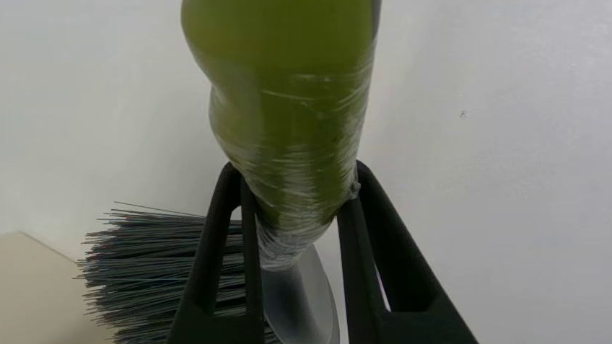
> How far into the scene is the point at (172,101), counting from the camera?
0.289 meters.
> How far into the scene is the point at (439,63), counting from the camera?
0.249 meters.
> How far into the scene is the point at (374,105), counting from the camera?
0.258 meters.
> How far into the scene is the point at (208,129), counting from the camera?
0.285 meters.
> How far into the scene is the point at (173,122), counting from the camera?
0.291 meters.
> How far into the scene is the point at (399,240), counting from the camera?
0.099 meters.
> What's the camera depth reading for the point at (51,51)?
0.305 meters.
